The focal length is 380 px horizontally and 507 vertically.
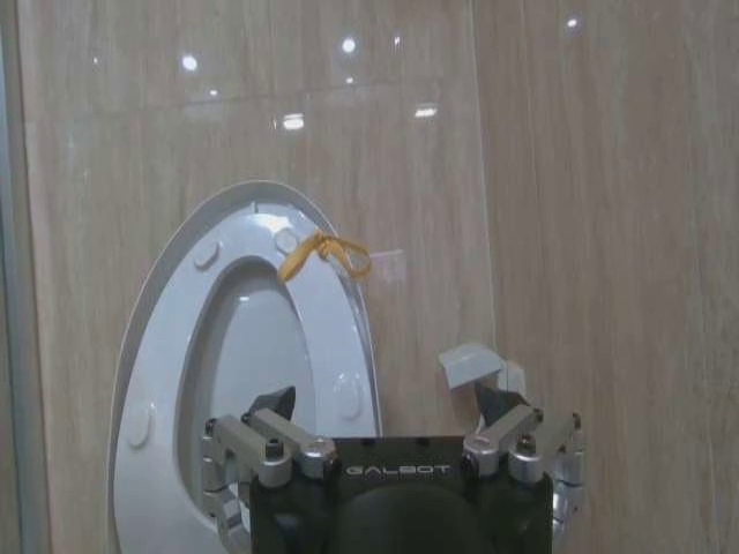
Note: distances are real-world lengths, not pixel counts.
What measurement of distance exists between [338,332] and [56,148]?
2.703ft

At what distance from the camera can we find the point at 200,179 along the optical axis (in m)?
0.88

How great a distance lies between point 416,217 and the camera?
88.3cm

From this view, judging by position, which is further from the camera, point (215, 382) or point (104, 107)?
point (104, 107)

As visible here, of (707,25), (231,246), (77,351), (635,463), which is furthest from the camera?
(77,351)

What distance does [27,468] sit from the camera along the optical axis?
0.82m

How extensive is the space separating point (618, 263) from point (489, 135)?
1.519 ft

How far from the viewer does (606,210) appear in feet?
1.49

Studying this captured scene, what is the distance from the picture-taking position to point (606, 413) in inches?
18.65

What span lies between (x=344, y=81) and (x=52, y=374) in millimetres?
846

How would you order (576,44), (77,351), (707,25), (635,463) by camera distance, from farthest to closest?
(77,351) → (576,44) → (635,463) → (707,25)

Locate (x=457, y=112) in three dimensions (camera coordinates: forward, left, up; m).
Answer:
(0.895, -0.208, 0.305)

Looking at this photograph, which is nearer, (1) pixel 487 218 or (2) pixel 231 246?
(2) pixel 231 246

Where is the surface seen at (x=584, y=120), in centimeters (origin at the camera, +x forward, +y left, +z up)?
(48.5, -28.0, 15.8)

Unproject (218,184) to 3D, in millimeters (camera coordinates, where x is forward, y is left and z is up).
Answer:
(874, 358, 172)

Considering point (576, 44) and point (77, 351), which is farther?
point (77, 351)

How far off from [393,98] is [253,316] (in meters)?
0.53

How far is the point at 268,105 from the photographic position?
2.908ft

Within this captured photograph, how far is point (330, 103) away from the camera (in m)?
0.89

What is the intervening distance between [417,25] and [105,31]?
0.74 metres

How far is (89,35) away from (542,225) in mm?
1057

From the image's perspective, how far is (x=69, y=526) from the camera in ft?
2.69

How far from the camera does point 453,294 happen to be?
0.87 m
